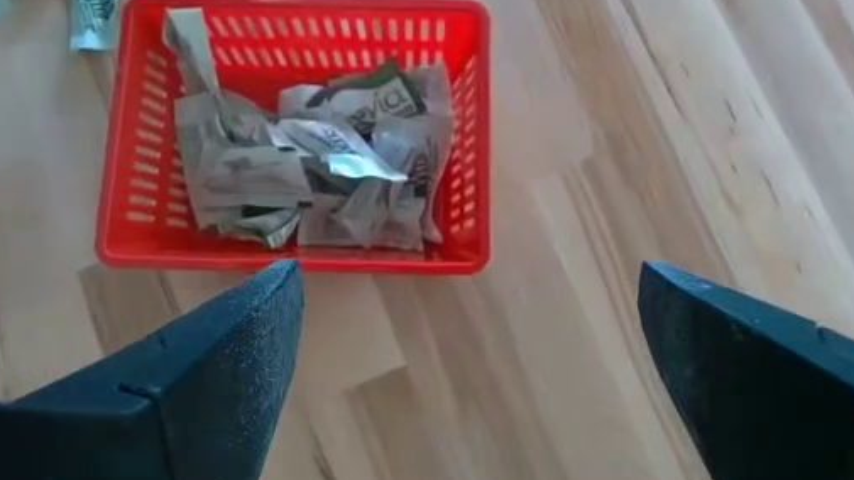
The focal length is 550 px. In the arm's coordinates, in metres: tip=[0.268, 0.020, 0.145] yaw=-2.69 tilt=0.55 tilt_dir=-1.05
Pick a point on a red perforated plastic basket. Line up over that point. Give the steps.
Red perforated plastic basket: at (291, 41)
Where the gripper would land: (463, 287)
Error right in the image ≈ -0.079 m
Error up in the image ≈ 0.113 m
Image right, in the arm's axes = (cos(yaw), sin(yaw)) = (cos(-2.69), sin(-2.69)) = (-0.900, -0.436)
Image up, in the arm's axes = (-sin(yaw), cos(yaw)) = (0.436, -0.900)
Move = error right × image right + error up × image up = -0.079 × (-0.900, -0.436) + 0.113 × (0.436, -0.900) = (0.120, -0.067) m
Goal = tip + move = (0.268, 0.020) + (0.120, -0.067) = (0.388, -0.047) m
Length of the move = √(0.120² + (-0.067)²) = 0.137 m
Lined up to begin with (within 0.02 m)? 0.137 ≥ 0.02, so no
